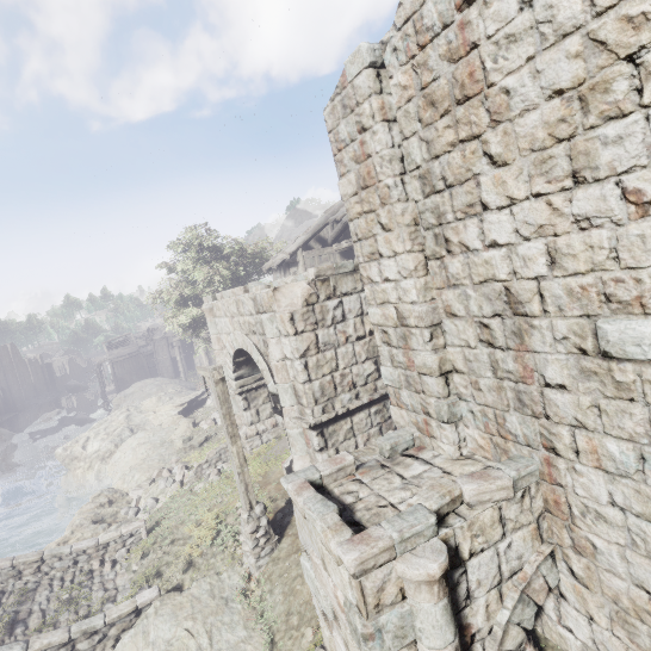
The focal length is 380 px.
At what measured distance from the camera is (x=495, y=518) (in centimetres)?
461

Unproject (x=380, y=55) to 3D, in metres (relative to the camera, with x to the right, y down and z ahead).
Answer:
(0.73, -3.62, 5.14)

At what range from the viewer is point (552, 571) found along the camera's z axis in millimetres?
4976

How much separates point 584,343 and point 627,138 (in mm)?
1860

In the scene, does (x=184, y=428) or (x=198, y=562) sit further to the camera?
(x=184, y=428)

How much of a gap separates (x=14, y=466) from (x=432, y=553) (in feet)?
145

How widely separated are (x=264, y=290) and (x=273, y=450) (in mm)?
6885

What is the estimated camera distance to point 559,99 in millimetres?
3581

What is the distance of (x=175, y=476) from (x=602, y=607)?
582 inches

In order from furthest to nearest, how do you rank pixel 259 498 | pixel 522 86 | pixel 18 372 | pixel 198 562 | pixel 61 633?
pixel 18 372 > pixel 259 498 > pixel 198 562 > pixel 61 633 > pixel 522 86

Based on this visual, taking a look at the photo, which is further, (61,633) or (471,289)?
(61,633)

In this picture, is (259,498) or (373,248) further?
(259,498)

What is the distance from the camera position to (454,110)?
450 centimetres

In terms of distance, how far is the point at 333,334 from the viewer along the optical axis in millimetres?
10045

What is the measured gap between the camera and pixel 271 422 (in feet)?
49.3

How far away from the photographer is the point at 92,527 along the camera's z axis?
44.9 feet

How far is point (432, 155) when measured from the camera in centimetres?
495

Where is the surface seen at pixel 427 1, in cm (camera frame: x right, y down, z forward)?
(116, -372, 443)

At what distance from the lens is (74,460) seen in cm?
2198

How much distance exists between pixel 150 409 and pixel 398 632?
1074 inches

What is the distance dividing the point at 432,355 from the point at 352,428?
5423 mm

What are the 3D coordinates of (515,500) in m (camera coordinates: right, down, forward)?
(2.27, 2.10, 4.74)

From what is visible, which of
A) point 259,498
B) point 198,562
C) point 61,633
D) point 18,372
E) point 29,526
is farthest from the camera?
point 18,372
